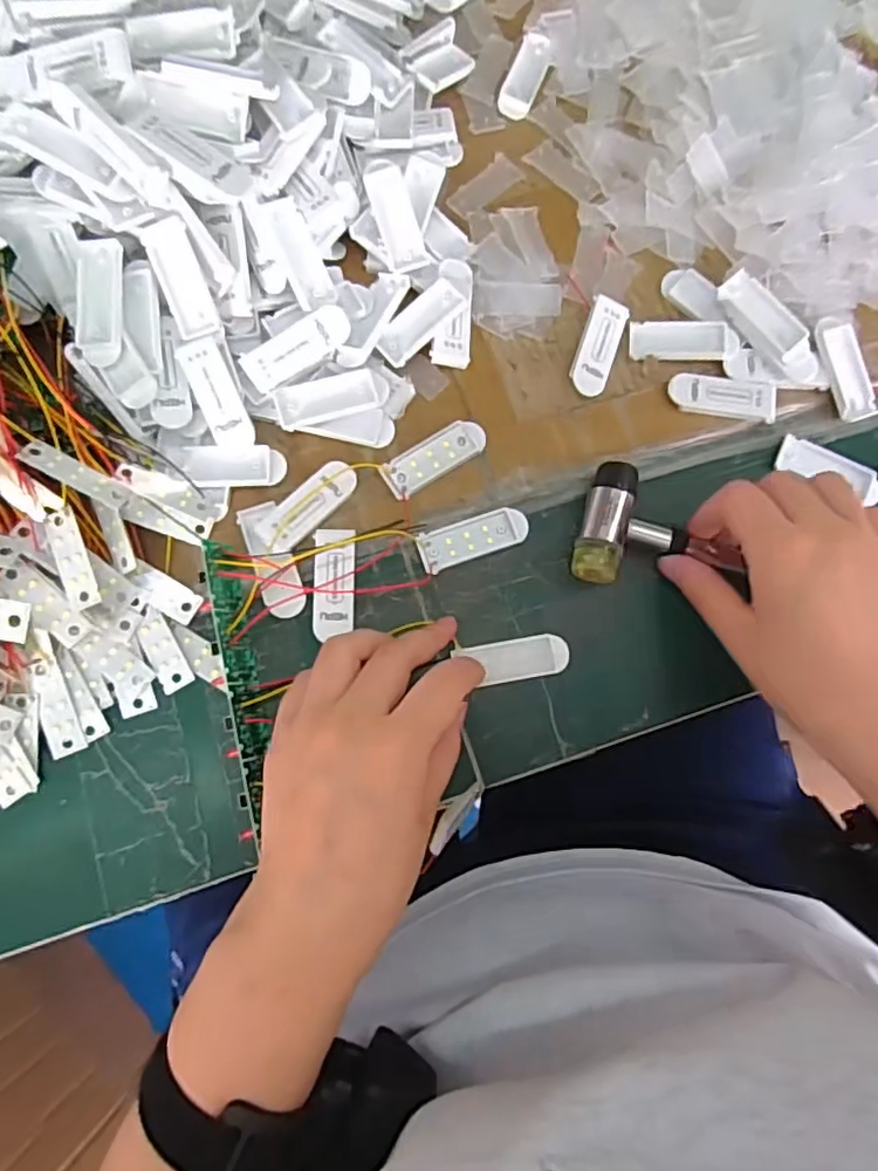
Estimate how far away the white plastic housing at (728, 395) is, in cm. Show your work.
Edge pixels: (666, 390), (777, 405)
Physical size ≈ 6.0 cm
Apparent size = √((777 - 666)² + (405 - 390)²) = 112 px
Focal length ≈ 660 px
Distance = focal length · physical size / apparent size = 660 · 6.0 / 112 = 35.4 cm
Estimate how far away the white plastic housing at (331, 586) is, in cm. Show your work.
Edge pixels: (326, 529), (324, 643)
Physical size ≈ 5.7 cm
Apparent size = √((326 - 324)² + (643 - 529)²) = 114 px
Distance = focal length · physical size / apparent size = 660 · 5.7 / 114 = 33.0 cm
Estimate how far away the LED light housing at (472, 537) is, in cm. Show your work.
Edge pixels: (420, 558), (527, 520)
Physical size ≈ 5.9 cm
Apparent size = √((527 - 420)² + (558 - 520)²) = 114 px
Distance = focal length · physical size / apparent size = 660 · 5.9 / 114 = 34.2 cm
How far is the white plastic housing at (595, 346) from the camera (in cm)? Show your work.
Edge pixels: (613, 299), (581, 396)
Physical size ≈ 5.5 cm
Apparent size = √((613 - 581)² + (396 - 299)²) = 102 px
Distance = focal length · physical size / apparent size = 660 · 5.5 / 102 = 35.6 cm
